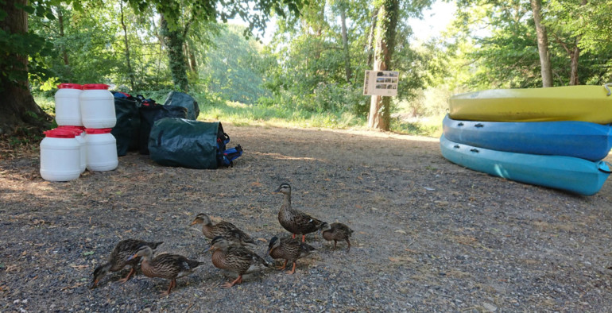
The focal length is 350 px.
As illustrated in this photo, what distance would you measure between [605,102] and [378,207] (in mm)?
3856

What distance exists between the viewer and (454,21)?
22.4 m

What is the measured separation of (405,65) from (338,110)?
455cm

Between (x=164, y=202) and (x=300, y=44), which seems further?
(x=300, y=44)

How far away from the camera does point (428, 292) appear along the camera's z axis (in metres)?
2.73

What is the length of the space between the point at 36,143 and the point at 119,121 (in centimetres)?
177

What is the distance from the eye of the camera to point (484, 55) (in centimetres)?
2027

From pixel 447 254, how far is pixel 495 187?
306 cm

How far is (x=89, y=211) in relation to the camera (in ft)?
12.9

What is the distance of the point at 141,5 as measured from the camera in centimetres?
750

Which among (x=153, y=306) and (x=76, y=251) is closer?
(x=153, y=306)

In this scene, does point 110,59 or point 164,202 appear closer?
point 164,202

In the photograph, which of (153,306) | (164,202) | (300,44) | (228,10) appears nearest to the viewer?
(153,306)

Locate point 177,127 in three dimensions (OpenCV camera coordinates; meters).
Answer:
(-2.28, -0.52, 6.28)

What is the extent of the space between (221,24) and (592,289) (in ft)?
83.9

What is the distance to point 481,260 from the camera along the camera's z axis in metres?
3.45

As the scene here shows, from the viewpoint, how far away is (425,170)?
7148 mm

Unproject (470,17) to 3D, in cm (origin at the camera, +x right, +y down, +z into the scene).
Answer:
(1052, -889, 2264)

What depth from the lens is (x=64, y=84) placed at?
534cm

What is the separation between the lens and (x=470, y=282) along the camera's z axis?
9.71 feet

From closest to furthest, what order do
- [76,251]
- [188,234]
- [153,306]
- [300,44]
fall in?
[153,306]
[76,251]
[188,234]
[300,44]

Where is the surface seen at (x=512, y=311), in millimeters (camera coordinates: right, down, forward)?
(1498, 1123, 2566)

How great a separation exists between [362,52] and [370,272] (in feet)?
69.9
